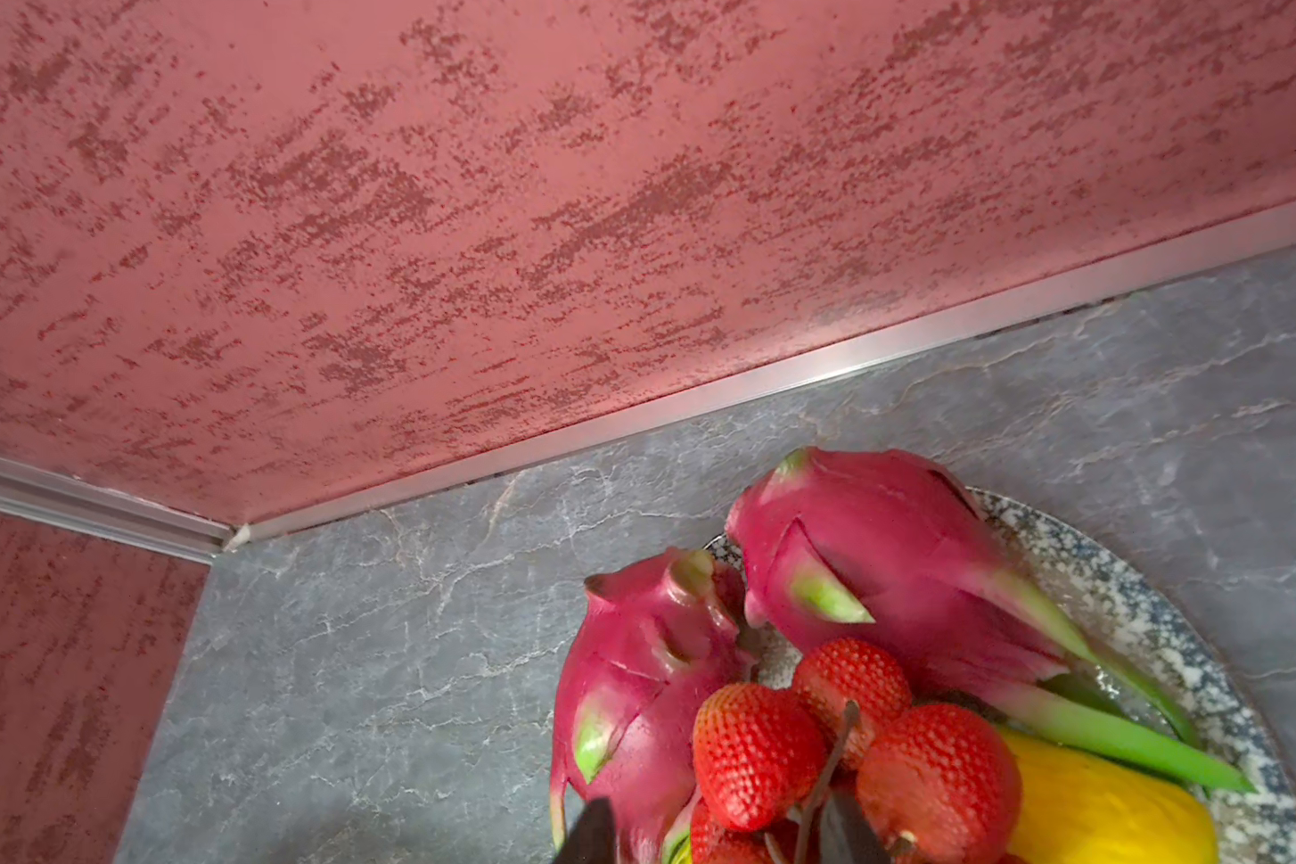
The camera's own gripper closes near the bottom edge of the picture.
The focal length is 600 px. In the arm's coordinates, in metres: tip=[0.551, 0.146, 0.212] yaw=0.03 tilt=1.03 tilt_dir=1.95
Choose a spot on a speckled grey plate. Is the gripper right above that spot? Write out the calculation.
Speckled grey plate: pixel (1160, 620)
Spot straight below the gripper: (945, 832)
Offset right in the picture ≈ 0.089 m
Offset up in the picture ≈ 0.063 m
Picture right, in the arm's axes = (cos(yaw), sin(yaw)) = (cos(0.03), sin(0.03)) = (1.000, 0.030)
Picture up, in the arm's axes = (-sin(yaw), cos(yaw)) = (-0.030, 1.000)
Move = offset right · picture right + offset up · picture up = 0.089 · (1.000, 0.030) + 0.063 · (-0.030, 1.000) = (0.087, 0.066) m
Target = tip + move = (0.551, 0.146) + (0.087, 0.066) = (0.638, 0.212) m
Length of the move = √(0.087² + 0.066²) = 0.109 m
Lined up (within 0.02 m)? 0.109 ≥ 0.02, so no
